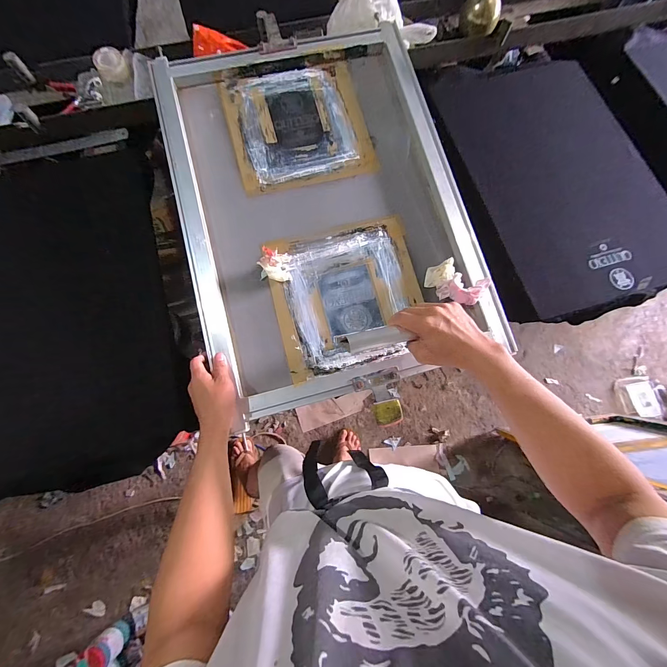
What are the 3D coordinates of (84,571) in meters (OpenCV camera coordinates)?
(-0.970, 0.925, 1.184)

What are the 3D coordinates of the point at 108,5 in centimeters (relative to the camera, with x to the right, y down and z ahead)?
(-60.7, -88.5, 82.2)

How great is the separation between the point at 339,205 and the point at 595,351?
5.411ft

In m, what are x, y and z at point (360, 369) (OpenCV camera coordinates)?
(0.048, 0.063, 0.541)

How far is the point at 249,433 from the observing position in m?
1.348

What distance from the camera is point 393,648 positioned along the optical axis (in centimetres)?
21.4

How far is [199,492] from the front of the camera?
40.0 cm

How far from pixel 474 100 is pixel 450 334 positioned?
2.711ft

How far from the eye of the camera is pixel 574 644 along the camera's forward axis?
0.611 ft

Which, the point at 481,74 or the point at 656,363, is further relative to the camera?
the point at 656,363

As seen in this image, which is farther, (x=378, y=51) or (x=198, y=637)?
(x=378, y=51)

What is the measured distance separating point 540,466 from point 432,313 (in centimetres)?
23.0

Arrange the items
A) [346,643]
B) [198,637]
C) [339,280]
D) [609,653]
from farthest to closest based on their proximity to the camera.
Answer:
1. [339,280]
2. [198,637]
3. [346,643]
4. [609,653]

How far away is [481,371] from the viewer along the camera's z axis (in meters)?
0.398

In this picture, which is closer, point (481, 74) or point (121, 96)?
point (121, 96)

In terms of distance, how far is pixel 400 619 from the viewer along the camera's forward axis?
24.2cm

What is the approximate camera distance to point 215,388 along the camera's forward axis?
0.470m

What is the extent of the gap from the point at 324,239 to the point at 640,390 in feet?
5.902

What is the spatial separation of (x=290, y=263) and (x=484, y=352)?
0.378 meters

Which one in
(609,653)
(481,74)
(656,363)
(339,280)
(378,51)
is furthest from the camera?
(656,363)

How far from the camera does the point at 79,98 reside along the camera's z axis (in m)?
0.711

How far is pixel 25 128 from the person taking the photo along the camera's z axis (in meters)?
0.728

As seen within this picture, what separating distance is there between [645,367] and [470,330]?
177.3 cm
